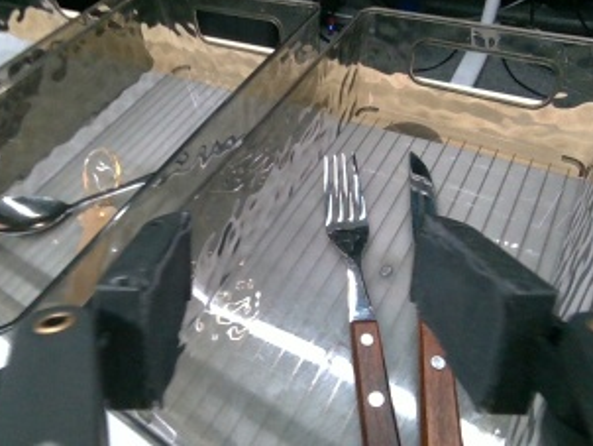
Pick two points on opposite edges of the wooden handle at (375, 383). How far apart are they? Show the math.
Actual span ≈ 1.4 cm
Endpoints: (355, 387), (386, 381)
Span in pixels = √((386 − 355)² + (387 − 381)²) = 32 px
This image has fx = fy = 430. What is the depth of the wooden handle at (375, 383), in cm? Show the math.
Distance from the camera = focal length × actual span ÷ span in pixels = 430 × 1.4 ÷ 32 = 18.8 cm
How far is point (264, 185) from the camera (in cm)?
23.8
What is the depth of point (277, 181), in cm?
25.1
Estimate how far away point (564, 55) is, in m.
0.224
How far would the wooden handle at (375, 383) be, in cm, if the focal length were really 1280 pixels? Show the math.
Distance from the camera = focal length × actual span ÷ span in pixels = 1280 × 1.4 ÷ 32 = 56.0 cm
